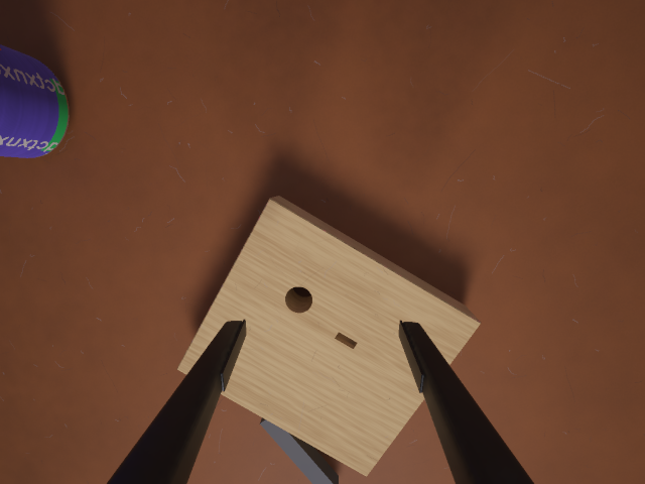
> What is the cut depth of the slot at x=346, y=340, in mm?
About 4 mm
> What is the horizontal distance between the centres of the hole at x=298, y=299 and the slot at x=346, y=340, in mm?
About 32 mm
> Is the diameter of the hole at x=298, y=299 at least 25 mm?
No
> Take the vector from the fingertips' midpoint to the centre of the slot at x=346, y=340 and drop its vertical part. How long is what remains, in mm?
About 25 mm
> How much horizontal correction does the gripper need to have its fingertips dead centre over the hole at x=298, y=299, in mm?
About 15 mm
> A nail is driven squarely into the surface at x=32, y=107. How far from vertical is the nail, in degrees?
About 90 deg
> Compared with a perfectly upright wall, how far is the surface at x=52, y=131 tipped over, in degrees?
About 0 deg
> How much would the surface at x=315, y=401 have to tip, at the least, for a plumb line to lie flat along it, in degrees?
About 90 deg
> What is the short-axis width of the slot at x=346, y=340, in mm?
About 4 mm
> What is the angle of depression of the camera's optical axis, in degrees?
About 79 deg
